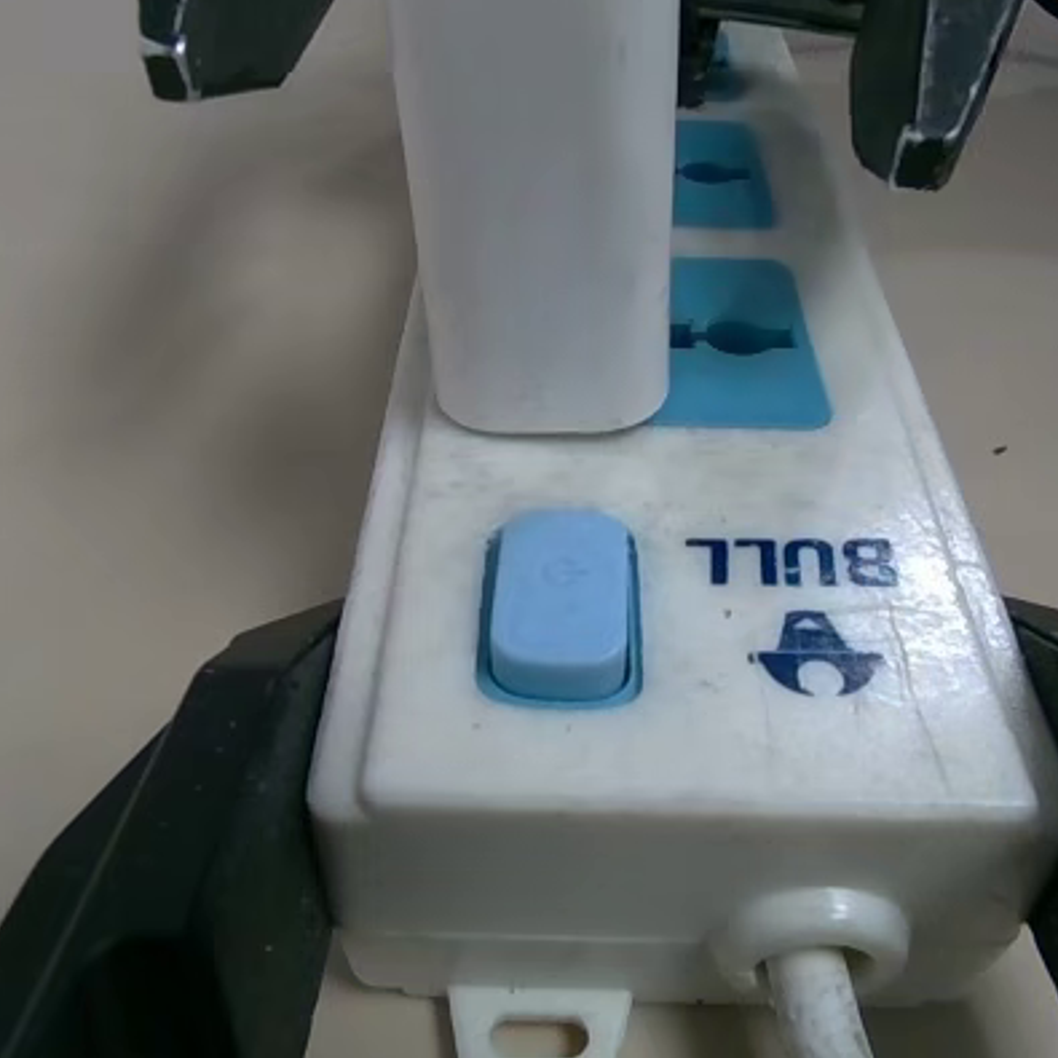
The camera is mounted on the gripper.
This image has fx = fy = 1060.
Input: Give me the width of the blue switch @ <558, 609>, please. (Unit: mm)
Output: About 12 millimeters
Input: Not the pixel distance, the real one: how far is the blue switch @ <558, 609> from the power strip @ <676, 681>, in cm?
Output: About 1.1 centimeters
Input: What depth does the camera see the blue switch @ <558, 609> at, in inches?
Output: About 3.3 inches
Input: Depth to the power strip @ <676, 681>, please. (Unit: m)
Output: About 0.084 meters
